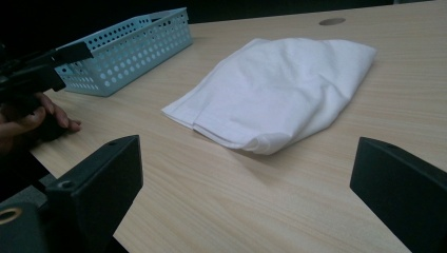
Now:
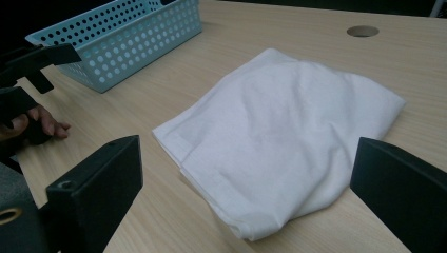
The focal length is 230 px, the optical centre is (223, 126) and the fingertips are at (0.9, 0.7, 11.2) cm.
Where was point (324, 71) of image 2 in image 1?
[305, 40]
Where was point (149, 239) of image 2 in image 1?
[173, 180]
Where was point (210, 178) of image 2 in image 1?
[221, 125]
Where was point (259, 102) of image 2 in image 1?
[255, 67]
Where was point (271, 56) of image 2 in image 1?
[258, 42]
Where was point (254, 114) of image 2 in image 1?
[252, 75]
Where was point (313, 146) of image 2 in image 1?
[307, 88]
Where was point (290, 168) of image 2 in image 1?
[290, 101]
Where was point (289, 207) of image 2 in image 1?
[296, 123]
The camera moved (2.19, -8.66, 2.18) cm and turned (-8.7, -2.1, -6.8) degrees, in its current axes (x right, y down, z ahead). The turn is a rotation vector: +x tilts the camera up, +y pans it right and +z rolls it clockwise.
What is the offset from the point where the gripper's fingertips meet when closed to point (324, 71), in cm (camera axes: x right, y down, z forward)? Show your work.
Same point in image 1: (305, 40)
Lens distortion: small
With the camera's turn undone = (305, 40) rotated by (8.7, 2.1, 6.8) degrees = (333, 8)
Parallax in y = 8 − 71 = -63 px
Pixels from centre = 8 − 126 = -118 px
Depth = (focal length × move down − pixels from centre × move ahead) / parallax = (230 × (-8.66) − (-118) × 2.18) / (-63) = (-1991.8 − (-257.24)) / (-63) = -1734.56 / (-63) = 27.5 cm
Right of the camera ≈ 12.2 cm
Down from the camera ≈ -6.7 cm
From the fingertips = (right, down, depth) − fingertips = (12.2, -6.7, 27.5) − (0.9, 0.7, 11.2) = (11.3, -7.4, 16.3) cm
Between the fingers? no
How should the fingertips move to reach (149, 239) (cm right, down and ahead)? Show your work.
Same point in image 1: (173, 180)
Lens distortion: small
With the camera's turn undone = (173, 180) rotated by (8.7, 2.1, 6.8) degrees = (179, 138)
Parallax in y = 138 − 239 = -101 px
Pixels from centre = 138 − 126 = 12 px
Depth = (focal length × move down − pixels from centre × move ahead) / parallax = (230 × (-8.66) − 12 × 2.18) / (-101) = (-1991.8 − 26.16) / (-101) = -2017.96 / (-101) = 20.0 cm
Right of the camera ≈ -6.5 cm
Down from the camera ≈ 10.0 cm
From the fingertips = (right, down, depth) − fingertips = (-6.5, 10.0, 20.0) − (0.9, 0.7, 11.2) = (-7.4, 9.3, 8.8) cm
Between the fingers? no
